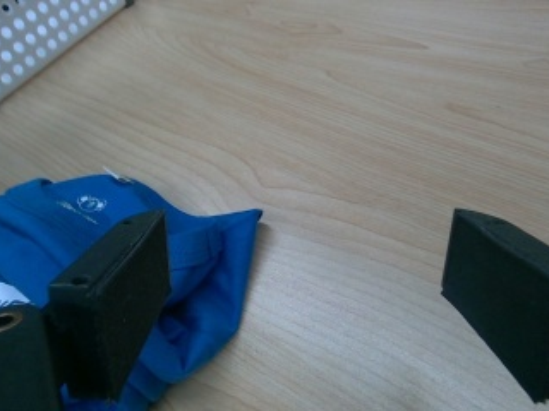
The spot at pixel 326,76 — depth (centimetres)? The spot at pixel 326,76 lies at roughly 27.8 centimetres from the camera.
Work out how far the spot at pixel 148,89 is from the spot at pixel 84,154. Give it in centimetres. The segment joining the spot at pixel 148,89 and the spot at pixel 84,154 has a length of 7.8 centimetres.
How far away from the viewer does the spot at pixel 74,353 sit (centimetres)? The camera sees the spot at pixel 74,353 at a depth of 6.7 centimetres.
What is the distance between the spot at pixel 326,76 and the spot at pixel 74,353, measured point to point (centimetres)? The straight-line distance between the spot at pixel 326,76 and the spot at pixel 74,353 is 25.6 centimetres.
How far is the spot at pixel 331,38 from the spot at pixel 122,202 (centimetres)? Between the spot at pixel 331,38 and the spot at pixel 122,202, the distance is 21.3 centimetres.
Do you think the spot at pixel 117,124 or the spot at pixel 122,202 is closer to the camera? Comparing how far the spot at pixel 117,124 and the spot at pixel 122,202 are from the camera, the nearer is the spot at pixel 122,202.
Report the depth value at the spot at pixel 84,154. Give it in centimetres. The depth of the spot at pixel 84,154 is 28.9 centimetres.
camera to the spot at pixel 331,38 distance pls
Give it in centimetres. The spot at pixel 331,38 has a depth from the camera of 30.4 centimetres.
